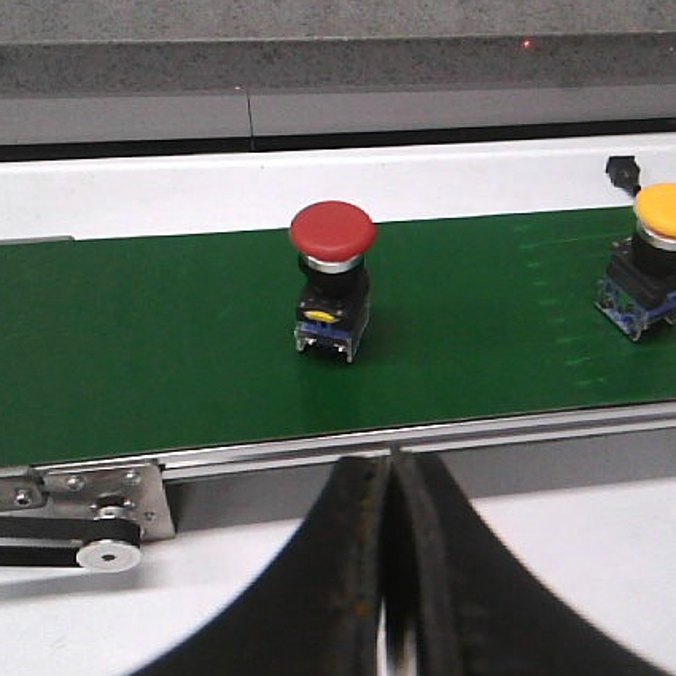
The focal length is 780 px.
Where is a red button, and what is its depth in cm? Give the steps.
Location: (331, 231)
Edges: (290, 231), (374, 231)
Apparent span = 374 - 290 = 84 px
Physical span ≈ 3.7 cm
Distance = focal length × physical span / apparent span = 780 × 3.7 / 84 = 34.4 cm
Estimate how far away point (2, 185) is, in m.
0.582
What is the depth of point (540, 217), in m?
0.474
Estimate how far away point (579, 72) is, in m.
0.608
